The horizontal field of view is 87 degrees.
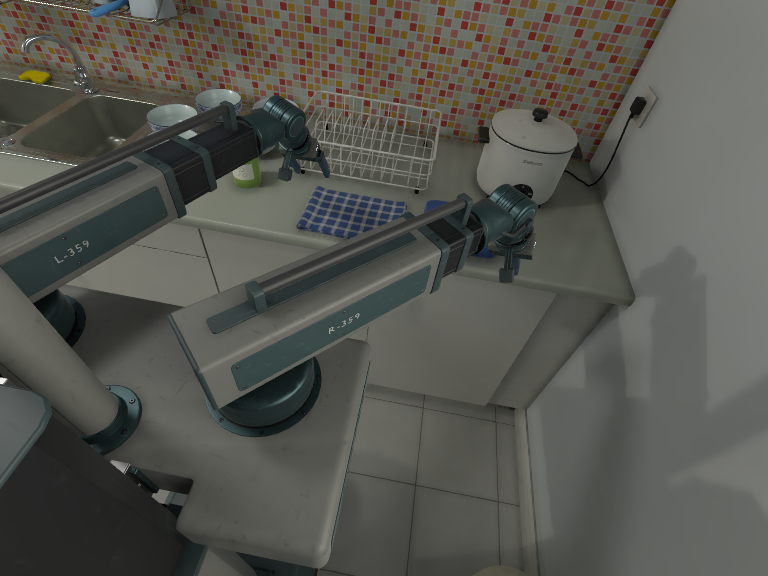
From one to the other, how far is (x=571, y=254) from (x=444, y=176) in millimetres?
455

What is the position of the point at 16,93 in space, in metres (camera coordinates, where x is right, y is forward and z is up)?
(-1.348, 1.477, 0.713)

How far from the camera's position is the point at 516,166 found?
1107 millimetres

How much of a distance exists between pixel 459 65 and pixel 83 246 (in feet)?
3.834

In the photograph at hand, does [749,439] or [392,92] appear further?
[392,92]

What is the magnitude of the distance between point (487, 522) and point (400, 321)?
0.788 m

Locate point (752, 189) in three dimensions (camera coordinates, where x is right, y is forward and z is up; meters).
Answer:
(0.655, 0.715, 0.175)

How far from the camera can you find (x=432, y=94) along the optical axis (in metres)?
1.343

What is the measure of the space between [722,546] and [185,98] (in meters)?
1.854

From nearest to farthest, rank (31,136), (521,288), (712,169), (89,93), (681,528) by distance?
(681,528) < (712,169) < (521,288) < (31,136) < (89,93)

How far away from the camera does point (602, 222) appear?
120.2 cm

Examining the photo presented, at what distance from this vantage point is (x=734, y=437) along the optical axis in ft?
2.169

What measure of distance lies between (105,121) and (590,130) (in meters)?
1.726

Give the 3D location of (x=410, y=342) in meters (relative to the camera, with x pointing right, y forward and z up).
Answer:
(0.089, 1.351, -0.183)

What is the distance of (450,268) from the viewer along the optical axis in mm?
583

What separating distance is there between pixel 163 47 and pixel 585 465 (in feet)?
6.097

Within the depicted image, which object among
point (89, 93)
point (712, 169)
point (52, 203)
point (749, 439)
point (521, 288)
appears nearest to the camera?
point (52, 203)

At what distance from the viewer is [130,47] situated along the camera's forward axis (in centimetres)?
138.8

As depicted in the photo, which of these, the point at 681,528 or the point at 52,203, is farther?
the point at 681,528

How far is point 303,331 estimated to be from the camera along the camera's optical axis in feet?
1.428

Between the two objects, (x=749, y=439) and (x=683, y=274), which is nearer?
(x=749, y=439)

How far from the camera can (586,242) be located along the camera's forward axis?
113.1 cm

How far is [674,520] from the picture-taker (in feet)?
2.473
